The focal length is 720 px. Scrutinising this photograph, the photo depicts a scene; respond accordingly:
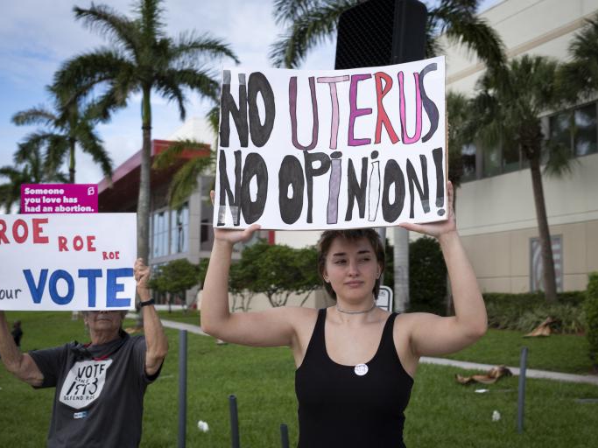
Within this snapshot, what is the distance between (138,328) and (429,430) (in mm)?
17266

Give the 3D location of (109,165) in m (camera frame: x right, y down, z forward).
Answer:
(-9.09, -2.79, 34.53)

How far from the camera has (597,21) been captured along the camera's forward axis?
18.7 m

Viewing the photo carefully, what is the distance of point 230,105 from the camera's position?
2.81 meters

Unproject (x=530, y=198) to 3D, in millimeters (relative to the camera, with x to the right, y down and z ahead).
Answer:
(7761, -867, 24043)

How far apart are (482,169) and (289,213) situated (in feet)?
81.3

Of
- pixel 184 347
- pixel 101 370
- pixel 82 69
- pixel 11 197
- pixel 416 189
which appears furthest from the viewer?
pixel 11 197

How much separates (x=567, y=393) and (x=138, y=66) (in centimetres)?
1824

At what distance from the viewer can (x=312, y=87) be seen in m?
2.86

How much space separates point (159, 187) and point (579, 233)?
40228 mm

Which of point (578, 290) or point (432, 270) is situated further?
point (432, 270)

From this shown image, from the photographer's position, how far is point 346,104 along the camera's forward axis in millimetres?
2824

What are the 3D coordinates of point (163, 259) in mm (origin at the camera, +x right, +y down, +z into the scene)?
(-10520, 2750, 55889)

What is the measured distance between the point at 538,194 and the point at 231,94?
19893 millimetres

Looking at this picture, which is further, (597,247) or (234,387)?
(597,247)

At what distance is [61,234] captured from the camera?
153 inches

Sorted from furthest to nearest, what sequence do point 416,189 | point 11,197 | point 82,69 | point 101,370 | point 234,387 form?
point 11,197 > point 82,69 > point 234,387 > point 101,370 > point 416,189

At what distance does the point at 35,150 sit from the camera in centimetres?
3793

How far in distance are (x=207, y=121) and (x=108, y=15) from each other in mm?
4699

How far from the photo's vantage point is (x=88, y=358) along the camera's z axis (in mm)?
3802

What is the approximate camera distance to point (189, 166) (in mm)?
27853

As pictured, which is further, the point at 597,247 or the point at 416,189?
the point at 597,247

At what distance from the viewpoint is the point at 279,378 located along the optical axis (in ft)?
40.9
